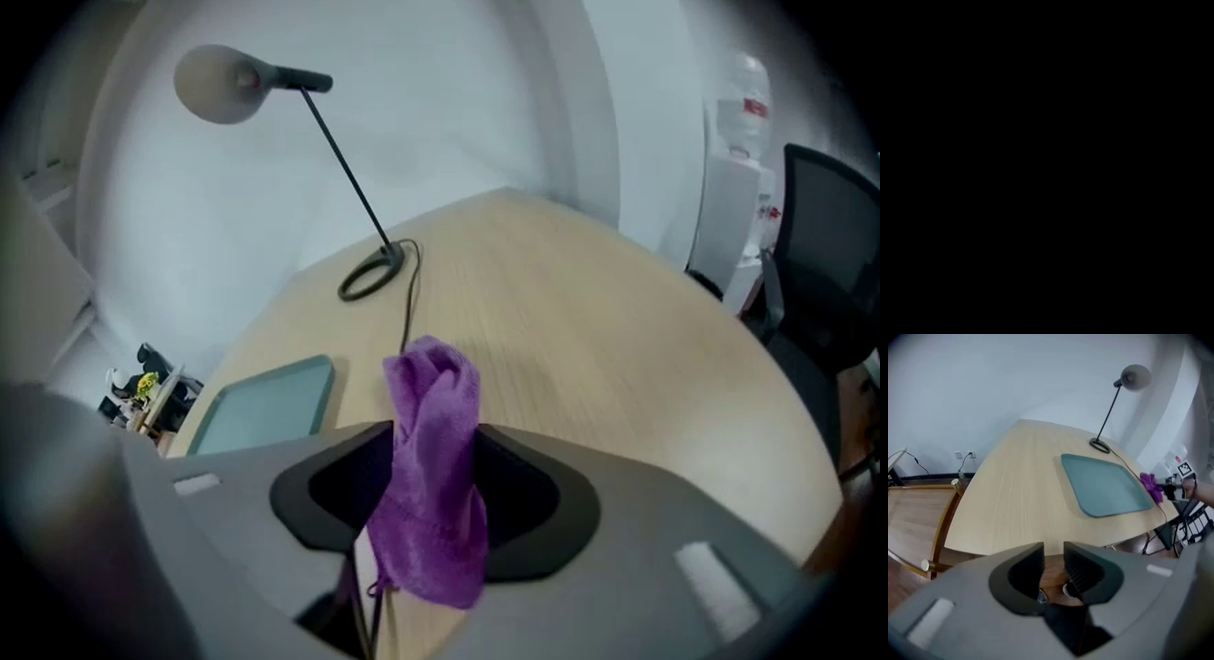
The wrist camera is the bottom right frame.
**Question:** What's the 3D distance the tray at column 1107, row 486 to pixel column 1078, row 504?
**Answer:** 140 millimetres

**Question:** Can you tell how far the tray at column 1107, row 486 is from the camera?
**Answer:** 261 millimetres

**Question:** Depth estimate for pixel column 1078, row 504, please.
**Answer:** 191 millimetres

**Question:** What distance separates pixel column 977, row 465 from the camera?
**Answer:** 870 millimetres

